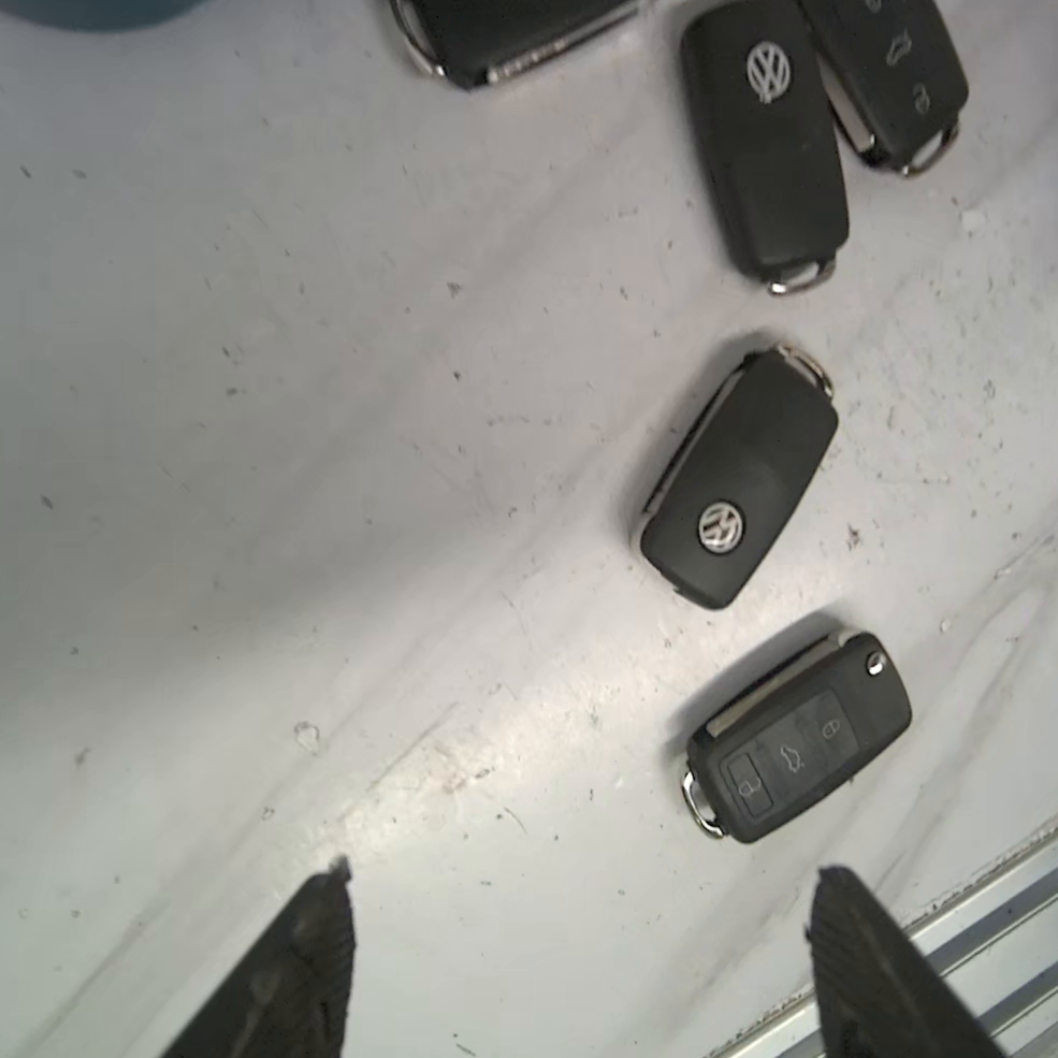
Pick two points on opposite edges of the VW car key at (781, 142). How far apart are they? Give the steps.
Actual span ≈ 3.4 cm
Opposite edges: (703, 160), (832, 131)
Span in the image = √((832 - 703)² + (160 - 131)²) = 132 px
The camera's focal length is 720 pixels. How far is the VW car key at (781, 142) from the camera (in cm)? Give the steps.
Depth = focal length · actual span / span in the image = 720 · 3.4 / 132 = 18.5 cm
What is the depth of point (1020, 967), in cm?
24.5
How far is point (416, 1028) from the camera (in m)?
0.19
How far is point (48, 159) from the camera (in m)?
0.16
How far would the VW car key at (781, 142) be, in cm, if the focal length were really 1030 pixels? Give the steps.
Depth = focal length · actual span / span in the image = 1030 · 3.4 / 132 = 26.5 cm
